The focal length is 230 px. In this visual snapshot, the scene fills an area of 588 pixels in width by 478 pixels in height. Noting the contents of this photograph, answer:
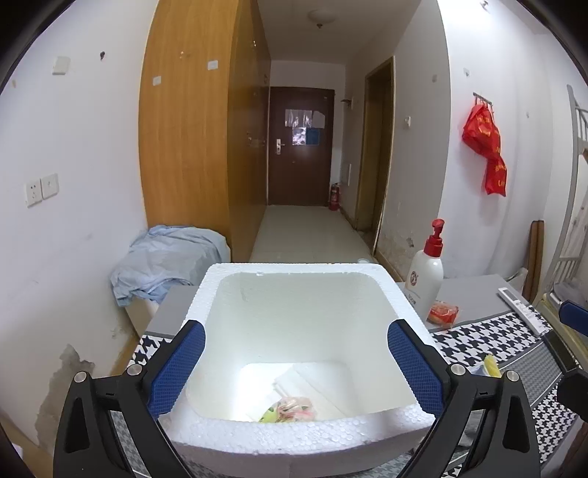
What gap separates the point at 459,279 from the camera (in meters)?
0.494

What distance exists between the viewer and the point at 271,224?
2.938 m

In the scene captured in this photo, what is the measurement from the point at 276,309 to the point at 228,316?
0.170 feet

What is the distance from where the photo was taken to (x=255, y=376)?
252 millimetres

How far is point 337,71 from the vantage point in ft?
9.083

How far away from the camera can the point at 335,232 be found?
9.048 ft

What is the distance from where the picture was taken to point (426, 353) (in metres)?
0.076

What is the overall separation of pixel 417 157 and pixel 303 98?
254.9 centimetres

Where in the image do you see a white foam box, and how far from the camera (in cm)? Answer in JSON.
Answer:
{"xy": [301, 437], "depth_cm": 7.9}

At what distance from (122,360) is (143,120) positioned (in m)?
1.403

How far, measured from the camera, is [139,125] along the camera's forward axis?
95.5 centimetres

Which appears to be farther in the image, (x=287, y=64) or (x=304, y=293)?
(x=287, y=64)

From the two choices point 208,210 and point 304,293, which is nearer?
point 304,293

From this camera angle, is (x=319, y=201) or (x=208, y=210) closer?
(x=208, y=210)

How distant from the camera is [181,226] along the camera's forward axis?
4.192 feet

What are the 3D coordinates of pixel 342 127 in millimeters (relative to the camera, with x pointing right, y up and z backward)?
(762, 2105, -3226)

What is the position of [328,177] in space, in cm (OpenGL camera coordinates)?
(54.8, 130.9, -363.0)

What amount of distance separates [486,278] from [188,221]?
1.478 m
